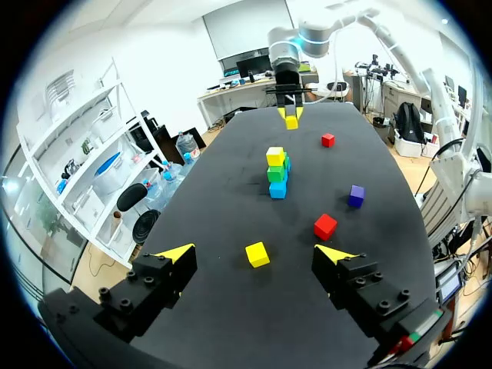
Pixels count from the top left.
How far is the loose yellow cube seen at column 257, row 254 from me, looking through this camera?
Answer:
9.8 in
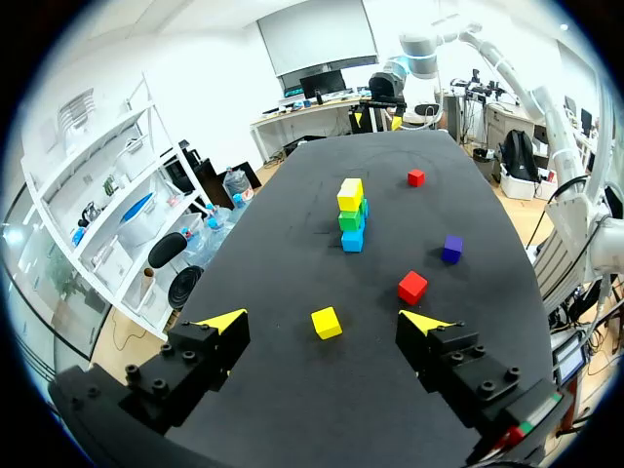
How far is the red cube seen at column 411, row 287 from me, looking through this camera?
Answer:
9.8 in
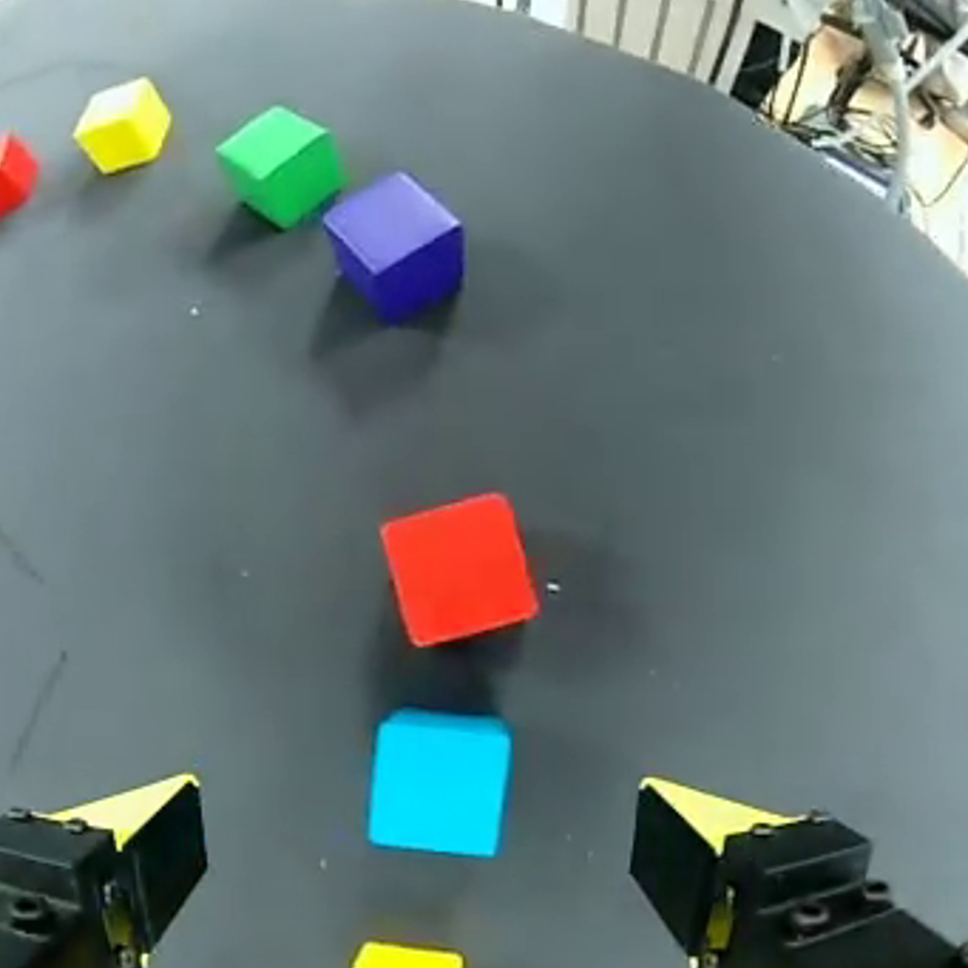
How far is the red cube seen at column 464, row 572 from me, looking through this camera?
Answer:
5.3 in
